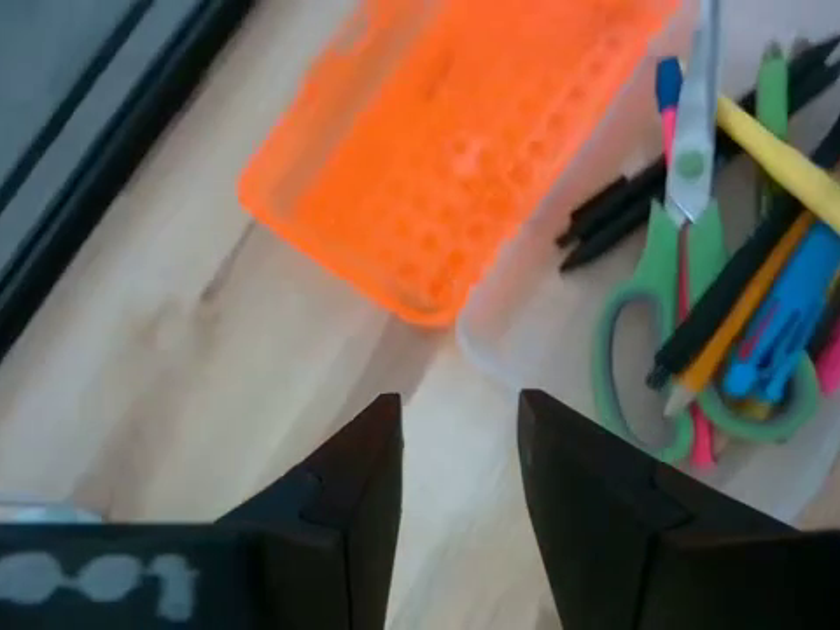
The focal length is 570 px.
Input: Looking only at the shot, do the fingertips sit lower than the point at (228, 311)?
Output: Yes.
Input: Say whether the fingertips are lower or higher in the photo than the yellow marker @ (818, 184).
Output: In the photo, the fingertips appear lower than the yellow marker @ (818, 184).
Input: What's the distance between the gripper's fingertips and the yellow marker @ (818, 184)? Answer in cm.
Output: Distance is 16.9 cm.
